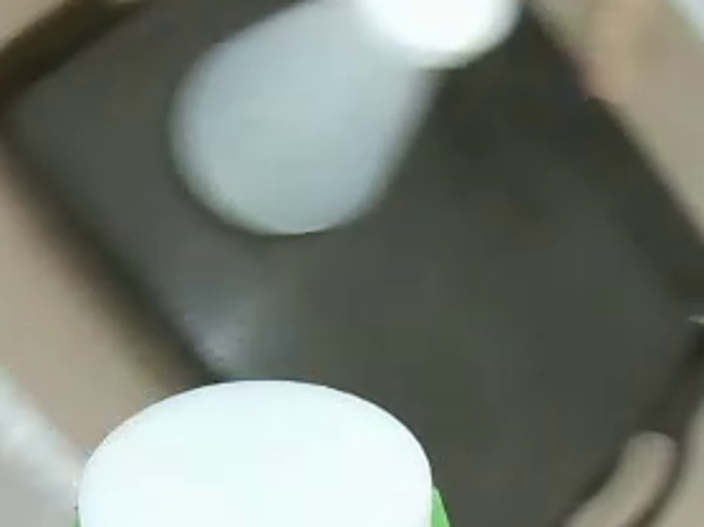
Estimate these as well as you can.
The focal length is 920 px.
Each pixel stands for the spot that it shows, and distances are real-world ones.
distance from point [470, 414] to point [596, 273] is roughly 4.6 in
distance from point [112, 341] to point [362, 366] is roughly 4.8 in
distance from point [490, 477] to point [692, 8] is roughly 13.6 in
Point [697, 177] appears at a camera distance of 22.3 in.
